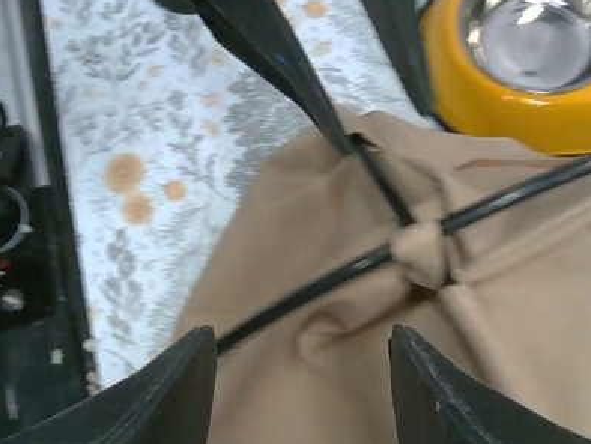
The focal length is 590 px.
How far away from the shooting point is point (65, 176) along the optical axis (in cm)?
57.3

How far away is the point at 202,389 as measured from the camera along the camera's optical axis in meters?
0.126

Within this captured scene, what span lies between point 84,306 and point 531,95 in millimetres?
419

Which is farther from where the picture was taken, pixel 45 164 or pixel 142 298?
pixel 45 164

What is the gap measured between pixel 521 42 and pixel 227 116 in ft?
0.892

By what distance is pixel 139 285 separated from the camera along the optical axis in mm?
523

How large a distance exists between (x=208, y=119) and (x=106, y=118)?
104mm

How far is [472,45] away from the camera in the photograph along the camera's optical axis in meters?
0.508

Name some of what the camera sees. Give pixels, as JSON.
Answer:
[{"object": "fabric knot", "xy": [421, 255]}]

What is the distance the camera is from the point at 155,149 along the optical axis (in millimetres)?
563

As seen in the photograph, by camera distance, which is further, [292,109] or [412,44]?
[292,109]

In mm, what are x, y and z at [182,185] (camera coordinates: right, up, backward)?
(-103, 32, -546)

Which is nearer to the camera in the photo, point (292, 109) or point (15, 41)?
point (292, 109)

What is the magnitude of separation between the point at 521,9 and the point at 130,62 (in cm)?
37.1

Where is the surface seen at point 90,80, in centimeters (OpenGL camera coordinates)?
(-20.3, 13.9, -60.0)

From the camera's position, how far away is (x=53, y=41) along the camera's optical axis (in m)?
0.623

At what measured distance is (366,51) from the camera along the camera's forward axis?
1.833 ft

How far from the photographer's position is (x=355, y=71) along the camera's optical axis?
554 millimetres
